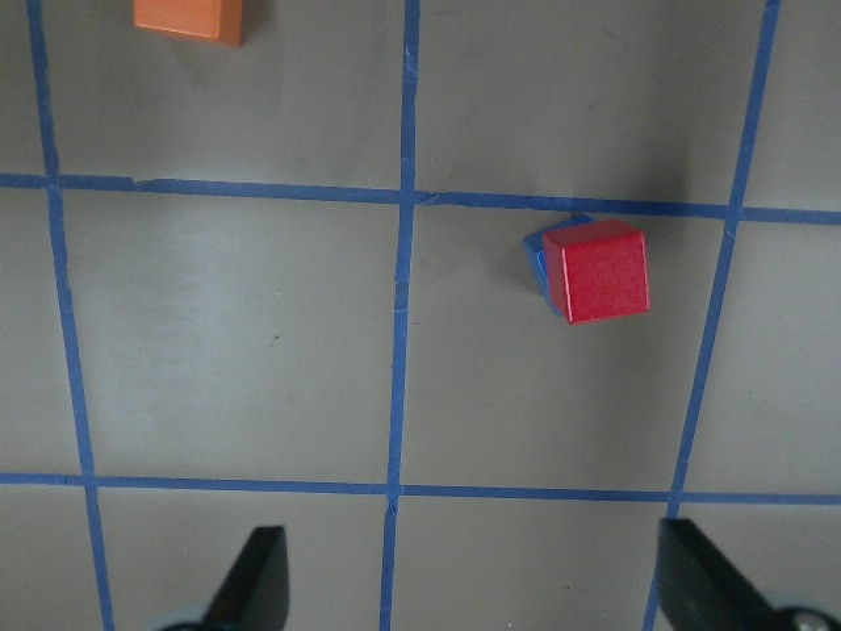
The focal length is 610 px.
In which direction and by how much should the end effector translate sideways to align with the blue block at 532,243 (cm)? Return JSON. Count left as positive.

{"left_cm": -6}

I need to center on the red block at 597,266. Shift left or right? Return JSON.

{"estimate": "right"}

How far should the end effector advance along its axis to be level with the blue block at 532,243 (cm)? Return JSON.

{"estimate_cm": 27}

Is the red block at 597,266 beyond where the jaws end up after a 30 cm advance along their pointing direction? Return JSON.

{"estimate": false}

